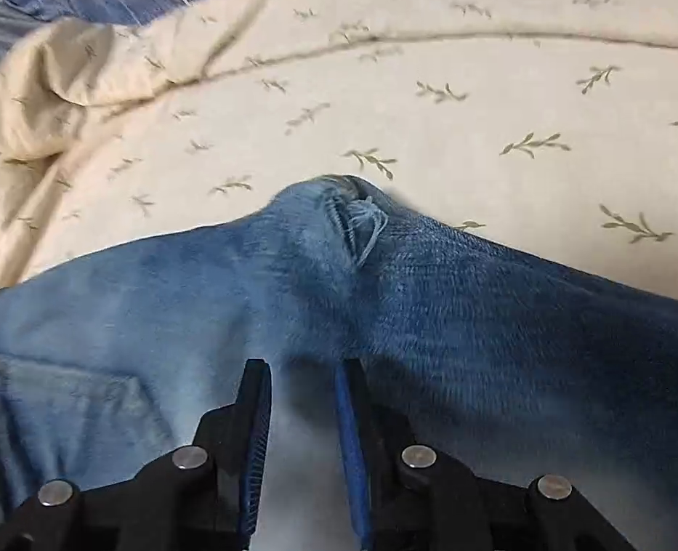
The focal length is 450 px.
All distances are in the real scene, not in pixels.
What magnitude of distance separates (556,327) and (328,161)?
0.125 m

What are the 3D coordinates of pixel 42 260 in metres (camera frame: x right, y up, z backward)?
(-0.205, 0.008, -0.261)

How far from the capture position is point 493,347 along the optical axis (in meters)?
0.114

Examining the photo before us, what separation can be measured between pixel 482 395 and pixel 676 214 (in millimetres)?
93

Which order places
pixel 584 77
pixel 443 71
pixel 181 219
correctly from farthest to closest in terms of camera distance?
pixel 181 219 → pixel 443 71 → pixel 584 77

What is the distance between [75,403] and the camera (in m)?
0.139

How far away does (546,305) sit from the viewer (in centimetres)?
10.7

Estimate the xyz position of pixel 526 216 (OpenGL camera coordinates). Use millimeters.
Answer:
(66, 20, -146)

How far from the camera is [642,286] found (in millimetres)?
118

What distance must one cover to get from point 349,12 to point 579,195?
18.3cm

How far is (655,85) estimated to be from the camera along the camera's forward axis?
0.143 m

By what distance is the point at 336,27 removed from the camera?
0.786ft

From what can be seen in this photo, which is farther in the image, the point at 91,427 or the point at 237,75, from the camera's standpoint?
the point at 237,75

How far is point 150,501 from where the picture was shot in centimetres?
6.4

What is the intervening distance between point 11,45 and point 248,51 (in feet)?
1.079

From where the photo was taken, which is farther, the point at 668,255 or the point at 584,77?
the point at 584,77

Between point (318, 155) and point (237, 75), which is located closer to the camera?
point (318, 155)

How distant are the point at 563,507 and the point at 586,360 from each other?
0.047m

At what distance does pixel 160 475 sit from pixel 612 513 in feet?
0.363

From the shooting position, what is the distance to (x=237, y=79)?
265mm

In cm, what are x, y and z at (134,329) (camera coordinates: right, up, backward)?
(-7.4, -2.0, -14.9)

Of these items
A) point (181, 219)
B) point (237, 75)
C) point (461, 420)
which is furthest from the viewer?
point (237, 75)

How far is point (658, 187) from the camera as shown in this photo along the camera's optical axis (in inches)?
5.01
